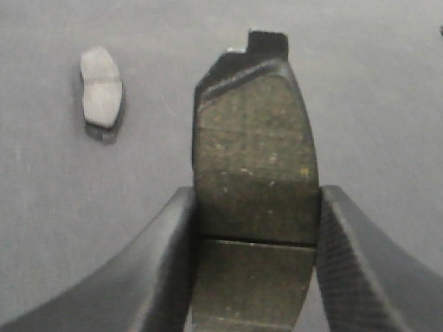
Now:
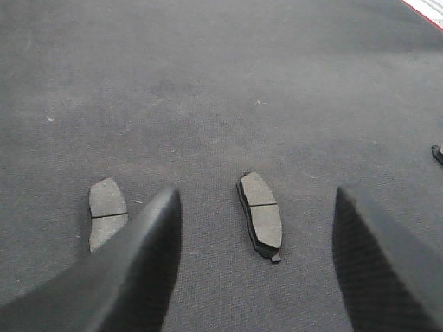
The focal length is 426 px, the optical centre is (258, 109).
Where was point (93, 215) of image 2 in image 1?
[85, 80]
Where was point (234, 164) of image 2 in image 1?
[231, 40]
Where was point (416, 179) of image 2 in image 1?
[422, 56]
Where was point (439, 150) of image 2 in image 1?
out of view
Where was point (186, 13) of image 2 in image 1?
out of view
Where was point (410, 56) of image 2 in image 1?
out of view
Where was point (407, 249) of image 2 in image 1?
on the gripper
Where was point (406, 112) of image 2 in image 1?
out of view
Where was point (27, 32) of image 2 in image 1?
out of view
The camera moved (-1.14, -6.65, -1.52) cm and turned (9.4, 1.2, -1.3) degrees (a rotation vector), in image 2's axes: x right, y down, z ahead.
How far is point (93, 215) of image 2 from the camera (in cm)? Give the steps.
Match in image 1: (85, 80)
Lens distortion: small
With the camera's turn undone = (85, 80) rotated by (-9.4, -1.2, 1.3) degrees = (74, 146)
Shift in y = 146 - 215 = -69 px
Pixels from centre = 146 - 109 = 37 px
Depth = (focal length × move down - pixels from centre × move ahead) / shift = (426 × (-6.65) - 37 × (-1.52)) / (-69) = (-2832.9 - (-56.24)) / (-69) = -2776.66 / (-69) = 40.2 cm
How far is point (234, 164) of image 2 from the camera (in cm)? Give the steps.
Match in image 1: (231, 40)
Lens distortion: small
With the camera's turn undone = (231, 40) rotated by (-9.4, -1.2, 1.3) degrees = (223, 110)
Shift in y = 110 - 164 = -54 px
Pixels from centre = 110 - 109 = 1 px
Depth = (focal length × move down - pixels from centre × move ahead) / shift = (426 × (-6.65) - 1 × (-1.52)) / (-54) = (-2832.9 - (-1.52)) / (-54) = -2831.38 / (-54) = 52.4 cm
